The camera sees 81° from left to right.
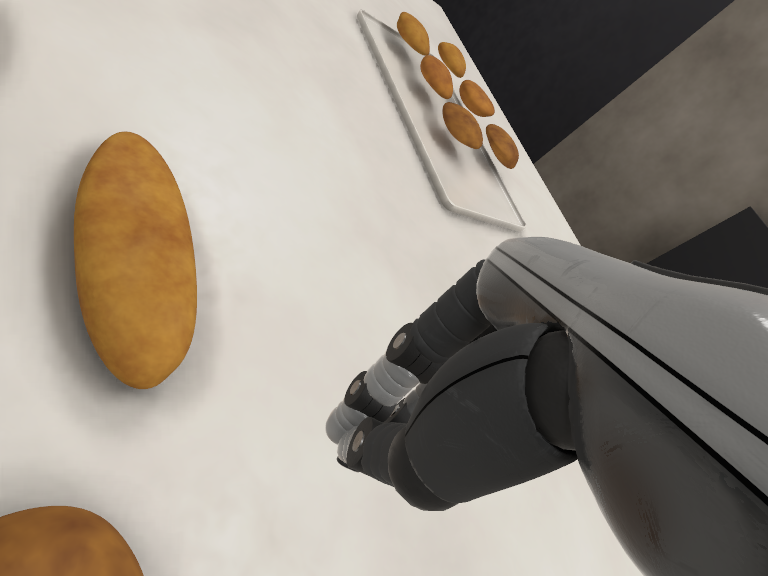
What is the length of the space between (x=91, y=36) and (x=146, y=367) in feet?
1.422

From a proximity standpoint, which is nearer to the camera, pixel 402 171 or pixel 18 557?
pixel 18 557

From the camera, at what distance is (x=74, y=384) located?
333 millimetres

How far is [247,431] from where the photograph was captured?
0.399m

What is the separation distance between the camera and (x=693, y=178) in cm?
167.1

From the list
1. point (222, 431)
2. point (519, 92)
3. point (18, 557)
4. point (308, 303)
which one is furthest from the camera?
point (519, 92)

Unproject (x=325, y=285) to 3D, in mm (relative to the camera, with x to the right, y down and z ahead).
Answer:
(-72, -3, 557)

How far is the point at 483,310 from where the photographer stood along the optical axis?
120mm

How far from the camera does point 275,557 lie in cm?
36.0

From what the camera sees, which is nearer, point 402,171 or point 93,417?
point 93,417

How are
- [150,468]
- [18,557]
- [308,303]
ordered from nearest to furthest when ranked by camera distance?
[18,557] → [150,468] → [308,303]

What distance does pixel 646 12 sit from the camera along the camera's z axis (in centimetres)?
207.8

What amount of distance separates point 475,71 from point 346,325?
4.582ft

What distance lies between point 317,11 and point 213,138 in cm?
59.2

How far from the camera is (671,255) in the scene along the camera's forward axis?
1.619 m

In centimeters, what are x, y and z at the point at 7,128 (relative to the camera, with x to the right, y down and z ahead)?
(-33.6, -14.2, 40.2)

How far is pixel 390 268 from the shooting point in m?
0.663

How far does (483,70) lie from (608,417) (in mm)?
3025

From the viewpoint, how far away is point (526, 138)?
2.482 m

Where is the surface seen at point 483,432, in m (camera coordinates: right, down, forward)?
(0.019, 0.028, 0.087)

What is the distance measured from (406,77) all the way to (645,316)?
1149mm

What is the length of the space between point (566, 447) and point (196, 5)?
83.3 cm

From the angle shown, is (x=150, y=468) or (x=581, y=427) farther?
(x=150, y=468)
